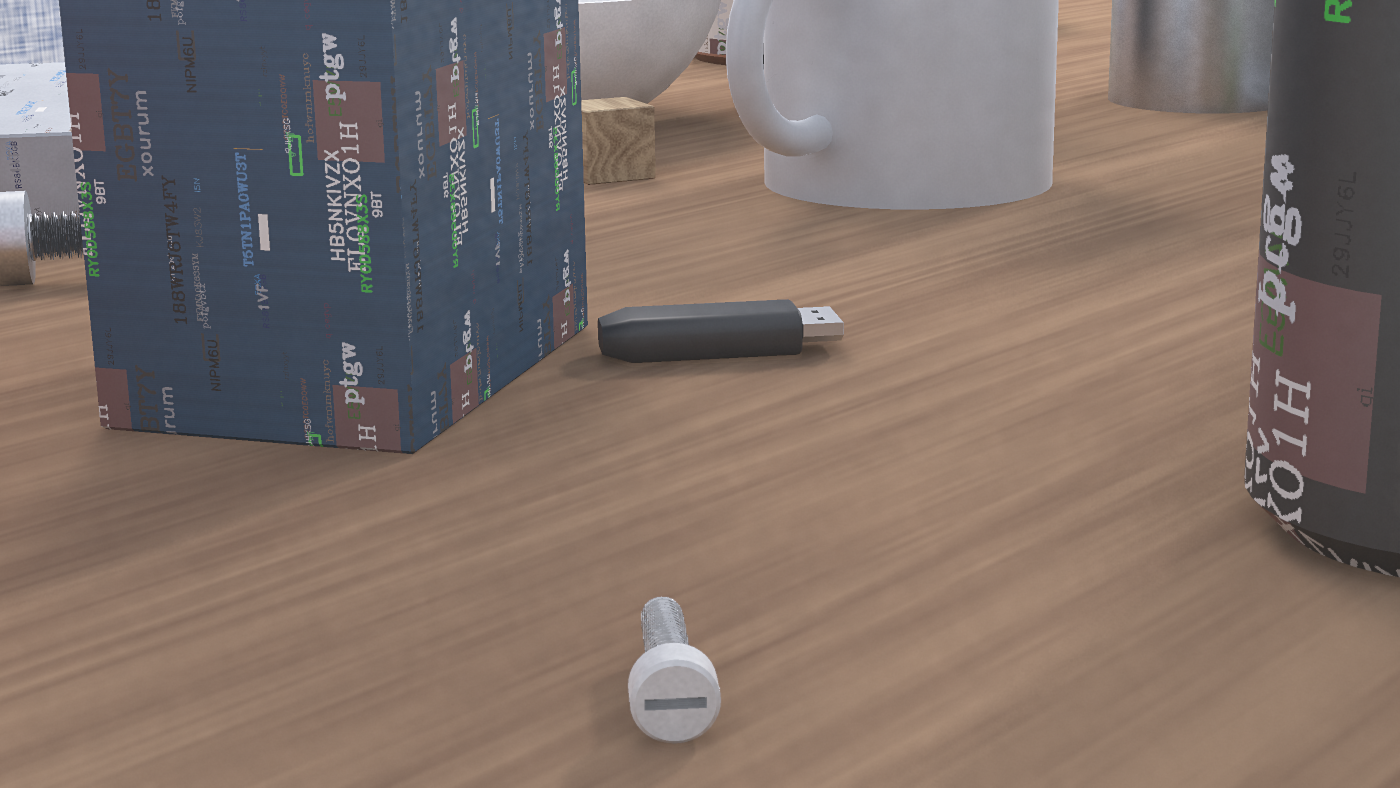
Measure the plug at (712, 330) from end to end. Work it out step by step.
Actual size ~ 5.1 cm
Endpoints: (598, 336), (843, 324)
Apparent size = sqrt((843 - 598)**2 + (336 - 324)**2) = 245 px
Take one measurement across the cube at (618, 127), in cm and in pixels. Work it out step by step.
Actual size ~ 2.5 cm
Endpoints: (617, 97), (620, 181)
Apparent size = sqrt((620 - 617)**2 + (181 - 97)**2) = 84 px
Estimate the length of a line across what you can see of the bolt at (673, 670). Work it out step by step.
Actual size ~ 1.0 cm
Endpoints: (631, 670), (714, 670)
Apparent size = 714 - 631 = 83 px
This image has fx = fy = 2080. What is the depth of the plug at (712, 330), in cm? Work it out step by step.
Depth = focal length * actual size / apparent size = 2080 * 5.1 / 245 = 43.3 cm
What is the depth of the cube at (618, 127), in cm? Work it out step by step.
Depth = focal length * actual size / apparent size = 2080 * 2.5 / 84 = 61.9 cm
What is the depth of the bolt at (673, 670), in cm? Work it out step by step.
Depth = focal length * actual size / apparent size = 2080 * 1.0 / 83 = 25.1 cm
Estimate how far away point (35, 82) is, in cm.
64.6
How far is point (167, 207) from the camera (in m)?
0.375
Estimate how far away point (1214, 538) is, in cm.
32.9
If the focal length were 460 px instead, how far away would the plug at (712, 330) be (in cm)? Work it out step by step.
Depth = focal length * actual size / apparent size = 460 * 5.1 / 245 = 9.6 cm
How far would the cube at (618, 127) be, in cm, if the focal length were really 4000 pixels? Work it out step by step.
Depth = focal length * actual size / apparent size = 4000 * 2.5 / 84 = 119.0 cm
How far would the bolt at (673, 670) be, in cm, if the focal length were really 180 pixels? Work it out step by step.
Depth = focal length * actual size / apparent size = 180 * 1.0 / 83 = 2.2 cm
